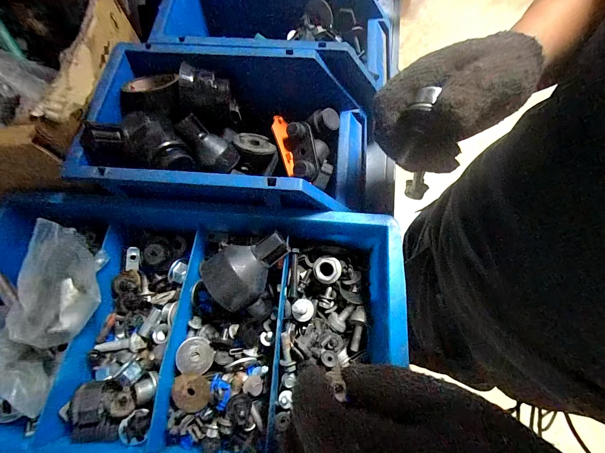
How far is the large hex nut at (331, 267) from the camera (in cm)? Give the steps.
Edges: (312, 269), (342, 269)
Actual span ≈ 2.7 cm
Span in pixels = 342 - 312 = 30 px
Focal length ≈ 290 px
Distance = focal length · actual span / span in pixels = 290 · 2.7 / 30 = 26.1 cm
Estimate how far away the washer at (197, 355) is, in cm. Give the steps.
Edges: (175, 355), (214, 355)
Actual span ≈ 3.2 cm
Span in pixels = 214 - 175 = 39 px
Distance = focal length · actual span / span in pixels = 290 · 3.2 / 39 = 23.8 cm
